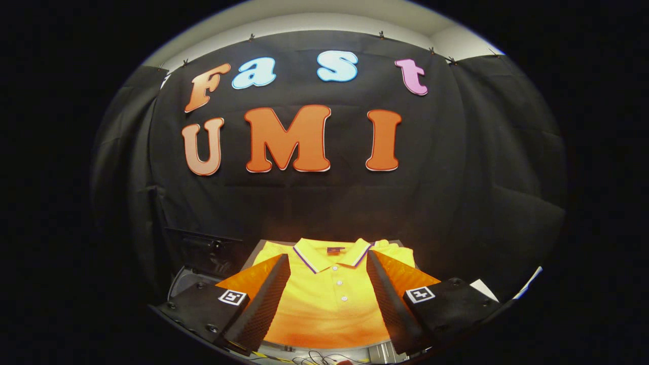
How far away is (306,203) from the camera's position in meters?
0.73

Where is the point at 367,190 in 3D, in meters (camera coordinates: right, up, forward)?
(0.170, -0.006, 0.724)

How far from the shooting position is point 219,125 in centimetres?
59.6

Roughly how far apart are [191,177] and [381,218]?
1.03m

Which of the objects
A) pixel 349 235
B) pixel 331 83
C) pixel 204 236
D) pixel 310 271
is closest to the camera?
pixel 310 271

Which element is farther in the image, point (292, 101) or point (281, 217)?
point (281, 217)

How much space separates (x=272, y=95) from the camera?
1.928 ft

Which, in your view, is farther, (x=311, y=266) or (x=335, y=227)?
(x=335, y=227)

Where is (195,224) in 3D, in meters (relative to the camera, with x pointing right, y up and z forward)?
(-0.818, -0.247, 0.752)

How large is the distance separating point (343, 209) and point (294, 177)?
27.3 cm

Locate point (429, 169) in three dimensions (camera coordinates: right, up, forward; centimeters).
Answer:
(49.7, 11.2, 71.5)

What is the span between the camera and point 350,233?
776mm

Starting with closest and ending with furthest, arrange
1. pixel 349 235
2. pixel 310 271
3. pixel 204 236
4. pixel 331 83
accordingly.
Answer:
1. pixel 310 271
2. pixel 204 236
3. pixel 331 83
4. pixel 349 235

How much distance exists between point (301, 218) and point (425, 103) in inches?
35.68

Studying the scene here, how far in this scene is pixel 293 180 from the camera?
0.69m

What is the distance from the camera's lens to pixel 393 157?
69.0 cm

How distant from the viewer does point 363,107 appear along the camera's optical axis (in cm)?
62.8

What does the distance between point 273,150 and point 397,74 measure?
0.76m

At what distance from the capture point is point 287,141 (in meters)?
0.64

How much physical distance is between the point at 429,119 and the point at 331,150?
54.0 cm

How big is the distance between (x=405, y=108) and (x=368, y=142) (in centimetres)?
28.8

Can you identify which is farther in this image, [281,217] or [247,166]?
[281,217]

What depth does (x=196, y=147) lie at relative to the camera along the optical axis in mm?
619
